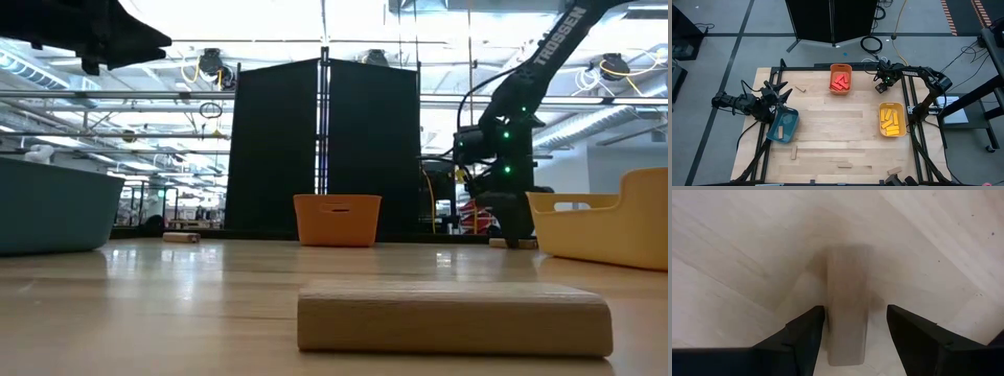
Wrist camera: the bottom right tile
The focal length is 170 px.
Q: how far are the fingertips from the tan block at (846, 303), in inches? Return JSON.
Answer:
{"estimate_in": 0.4}
